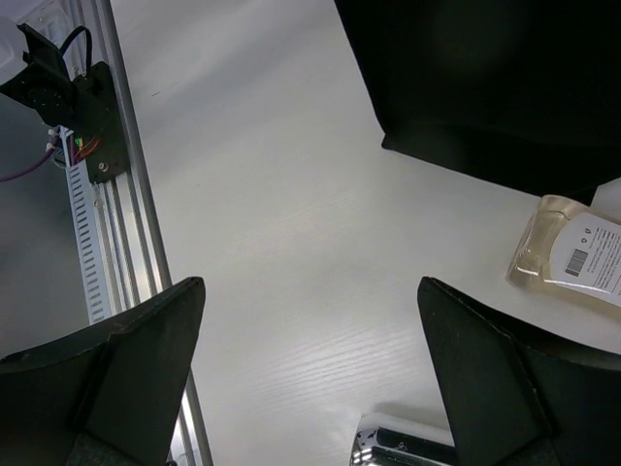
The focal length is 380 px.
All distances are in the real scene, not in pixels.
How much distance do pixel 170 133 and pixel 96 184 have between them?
140mm

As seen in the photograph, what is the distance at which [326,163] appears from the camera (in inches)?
17.79

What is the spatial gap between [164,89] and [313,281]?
369 millimetres

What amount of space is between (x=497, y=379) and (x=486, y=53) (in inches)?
8.19

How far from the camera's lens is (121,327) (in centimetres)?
9.4

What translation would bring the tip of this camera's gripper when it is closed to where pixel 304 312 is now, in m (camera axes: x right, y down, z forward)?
(-0.010, 0.065, 0.280)

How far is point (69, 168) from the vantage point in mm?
590

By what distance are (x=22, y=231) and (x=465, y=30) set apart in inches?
26.90

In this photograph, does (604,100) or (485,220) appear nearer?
(604,100)

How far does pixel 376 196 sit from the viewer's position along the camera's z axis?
1.395 feet

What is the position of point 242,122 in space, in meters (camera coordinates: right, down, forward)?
(-0.096, -0.151, 0.501)

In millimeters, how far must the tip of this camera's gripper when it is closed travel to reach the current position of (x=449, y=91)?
206

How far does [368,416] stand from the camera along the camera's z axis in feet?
1.145

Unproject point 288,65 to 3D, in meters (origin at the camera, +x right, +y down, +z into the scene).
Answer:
(-0.034, -0.224, 0.493)

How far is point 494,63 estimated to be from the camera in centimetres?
23.1

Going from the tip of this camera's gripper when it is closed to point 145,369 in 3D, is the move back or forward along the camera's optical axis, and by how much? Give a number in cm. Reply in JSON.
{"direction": "back", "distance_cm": 5.1}

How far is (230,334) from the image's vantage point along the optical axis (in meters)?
0.454

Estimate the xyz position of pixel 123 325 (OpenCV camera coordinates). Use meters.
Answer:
(-0.048, 0.022, 0.095)

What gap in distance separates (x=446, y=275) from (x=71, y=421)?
366mm

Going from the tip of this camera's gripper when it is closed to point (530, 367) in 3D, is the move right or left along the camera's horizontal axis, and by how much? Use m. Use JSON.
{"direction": "right", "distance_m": 0.044}

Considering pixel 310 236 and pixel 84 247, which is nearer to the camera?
pixel 310 236

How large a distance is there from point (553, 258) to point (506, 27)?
203 millimetres

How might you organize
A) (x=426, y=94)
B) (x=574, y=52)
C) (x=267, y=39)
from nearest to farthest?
(x=574, y=52) → (x=426, y=94) → (x=267, y=39)

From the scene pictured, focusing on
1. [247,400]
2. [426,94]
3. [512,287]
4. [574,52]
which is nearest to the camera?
[574,52]

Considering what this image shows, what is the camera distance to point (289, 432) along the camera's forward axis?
411 mm

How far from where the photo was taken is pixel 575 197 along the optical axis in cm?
34.8

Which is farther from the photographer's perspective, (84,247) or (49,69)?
(84,247)
